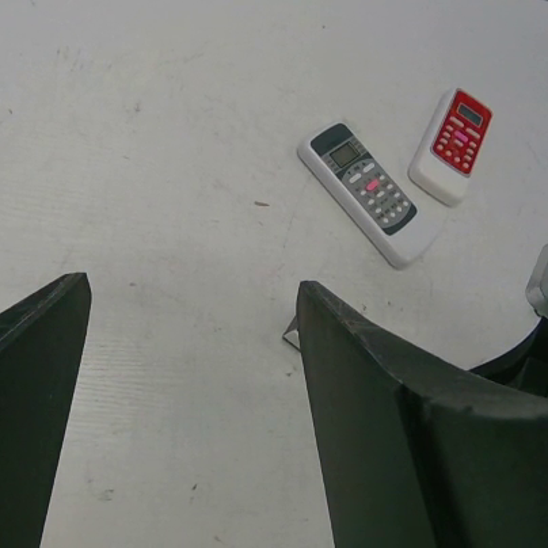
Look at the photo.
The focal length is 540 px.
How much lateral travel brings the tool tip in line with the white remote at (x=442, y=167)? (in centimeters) 20.9 to the right
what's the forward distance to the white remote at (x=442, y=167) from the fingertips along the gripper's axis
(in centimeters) 26.3
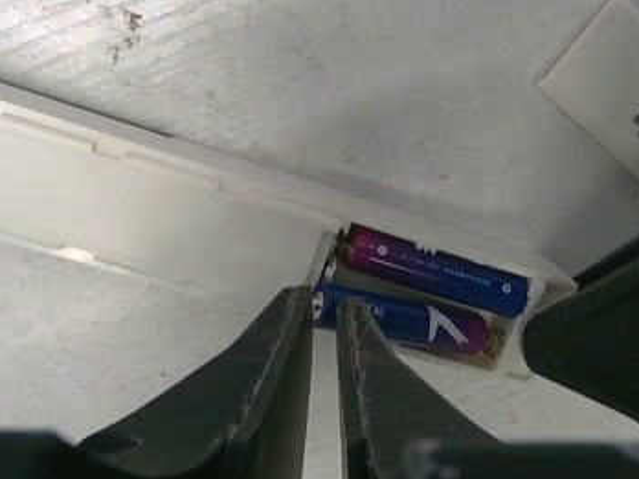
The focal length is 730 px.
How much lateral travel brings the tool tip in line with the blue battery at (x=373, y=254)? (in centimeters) 1.1 to the right
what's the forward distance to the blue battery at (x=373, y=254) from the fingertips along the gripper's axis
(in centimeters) 1.4
